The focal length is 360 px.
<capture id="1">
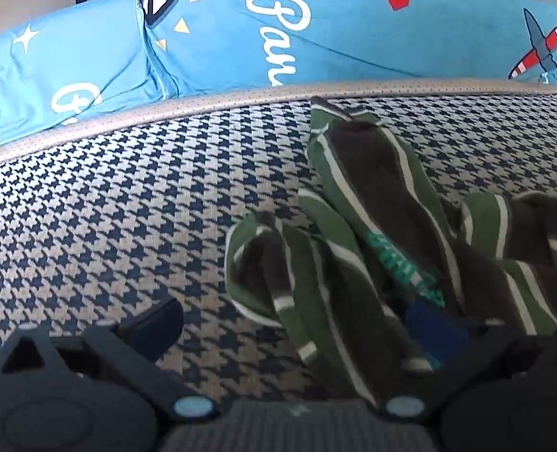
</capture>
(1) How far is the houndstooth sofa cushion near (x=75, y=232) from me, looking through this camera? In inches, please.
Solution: 11.7 inches
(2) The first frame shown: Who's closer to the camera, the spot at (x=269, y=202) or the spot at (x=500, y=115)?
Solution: the spot at (x=269, y=202)
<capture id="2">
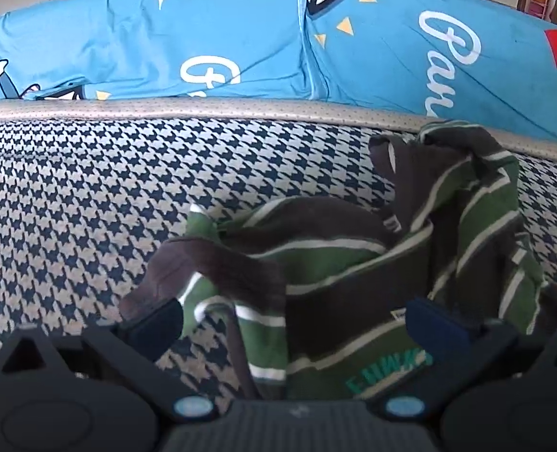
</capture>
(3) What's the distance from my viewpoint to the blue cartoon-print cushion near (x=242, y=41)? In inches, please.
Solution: 15.6 inches
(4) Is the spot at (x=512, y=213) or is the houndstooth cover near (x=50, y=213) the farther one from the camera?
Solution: the houndstooth cover near (x=50, y=213)
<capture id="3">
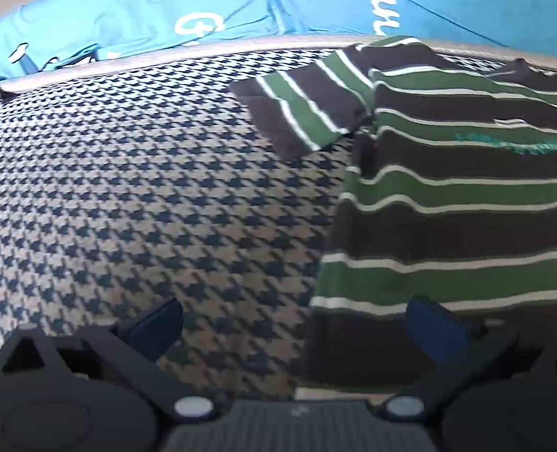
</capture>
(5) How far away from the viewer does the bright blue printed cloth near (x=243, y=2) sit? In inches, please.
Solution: 18.6 inches
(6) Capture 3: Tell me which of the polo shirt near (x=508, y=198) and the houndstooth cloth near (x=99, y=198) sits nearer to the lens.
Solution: the polo shirt
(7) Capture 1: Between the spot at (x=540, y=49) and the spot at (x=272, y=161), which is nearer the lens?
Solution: the spot at (x=272, y=161)
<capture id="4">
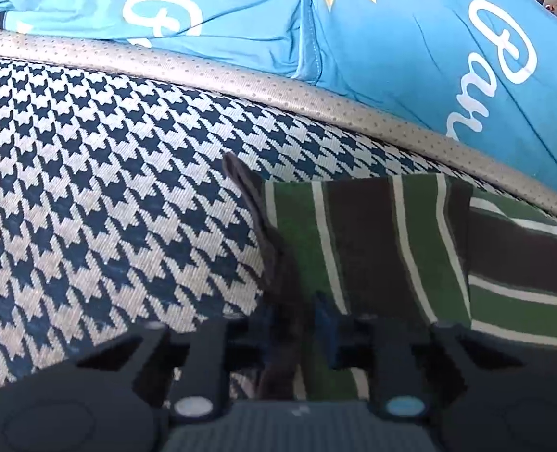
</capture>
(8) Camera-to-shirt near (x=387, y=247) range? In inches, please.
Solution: 7.7 inches
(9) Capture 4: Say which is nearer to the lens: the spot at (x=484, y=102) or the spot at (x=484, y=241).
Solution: the spot at (x=484, y=241)
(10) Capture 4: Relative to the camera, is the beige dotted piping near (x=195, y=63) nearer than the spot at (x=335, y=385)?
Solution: no
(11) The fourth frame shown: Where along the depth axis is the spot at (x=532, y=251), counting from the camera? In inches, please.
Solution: 8.0 inches
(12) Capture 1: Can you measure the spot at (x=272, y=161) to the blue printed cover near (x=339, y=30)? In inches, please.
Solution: 9.4 inches
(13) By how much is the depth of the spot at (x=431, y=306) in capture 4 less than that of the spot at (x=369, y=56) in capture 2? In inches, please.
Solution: 8.0 inches
